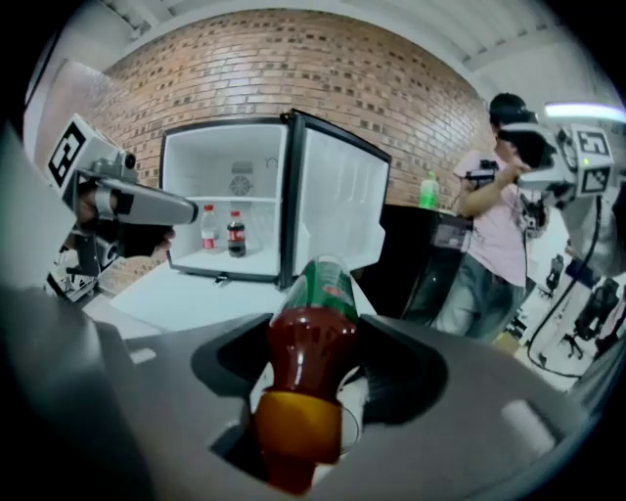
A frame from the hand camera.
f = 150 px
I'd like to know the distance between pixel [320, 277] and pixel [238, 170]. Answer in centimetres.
Just about 60.5 centimetres.

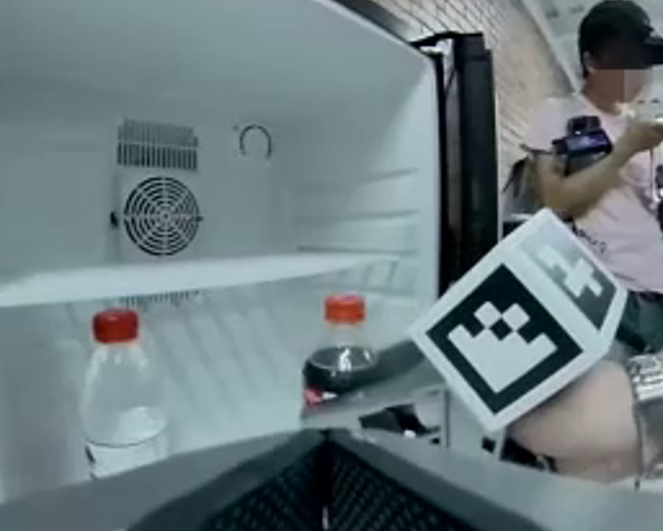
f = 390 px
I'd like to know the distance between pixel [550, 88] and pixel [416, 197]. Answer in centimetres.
Just about 289.6 centimetres.

